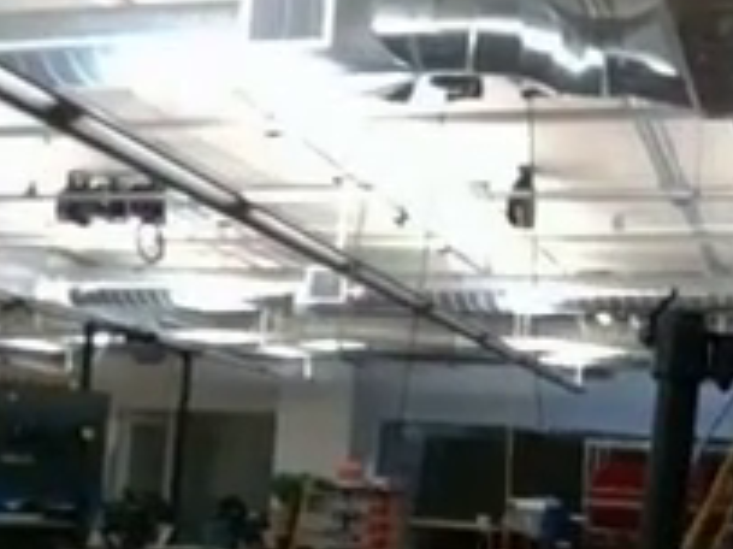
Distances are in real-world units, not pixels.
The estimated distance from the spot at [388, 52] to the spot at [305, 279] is 7.0 feet.
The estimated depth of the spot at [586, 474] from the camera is 18.7 feet.
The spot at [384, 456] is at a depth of 19.7 feet.
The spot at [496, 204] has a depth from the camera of 19.6 feet.
